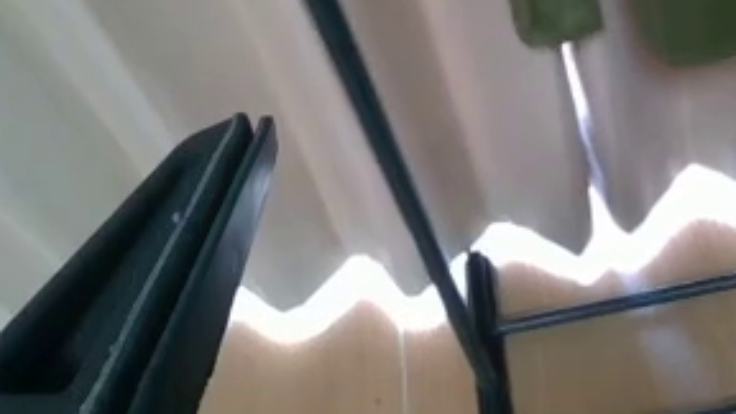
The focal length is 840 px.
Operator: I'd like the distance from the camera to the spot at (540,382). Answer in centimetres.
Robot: Depth: 98.0 cm.
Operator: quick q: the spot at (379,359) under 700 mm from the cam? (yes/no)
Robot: No.
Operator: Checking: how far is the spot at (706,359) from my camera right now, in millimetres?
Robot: Around 921 mm.
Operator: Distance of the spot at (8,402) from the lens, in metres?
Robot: 0.111 m or so.
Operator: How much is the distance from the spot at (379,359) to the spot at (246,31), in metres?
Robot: Best guess: 0.449 m.
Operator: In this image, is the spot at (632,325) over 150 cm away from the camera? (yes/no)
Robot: No.
